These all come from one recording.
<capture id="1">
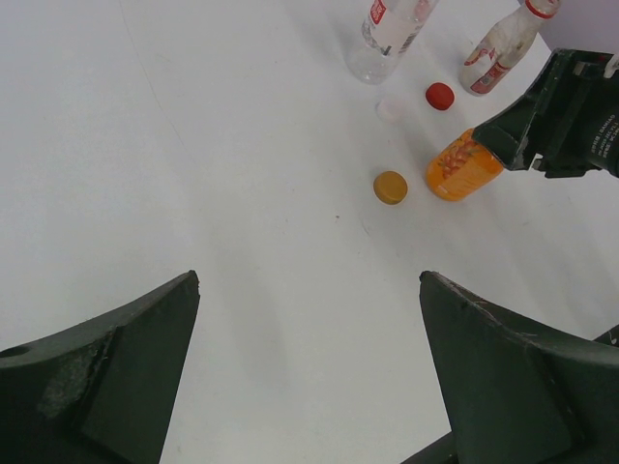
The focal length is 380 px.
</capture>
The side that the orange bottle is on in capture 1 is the right.
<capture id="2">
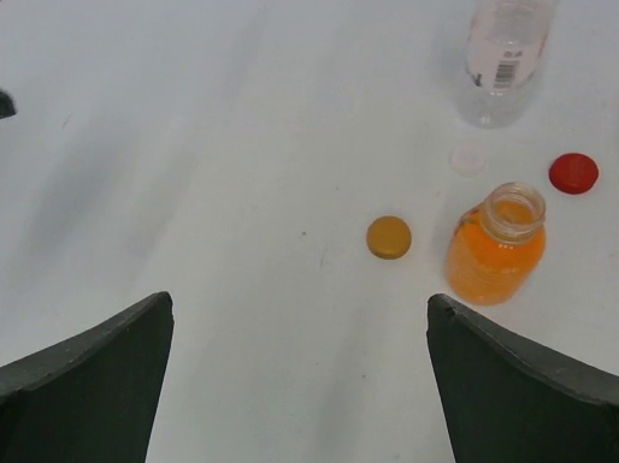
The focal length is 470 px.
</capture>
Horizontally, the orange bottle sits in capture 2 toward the right.
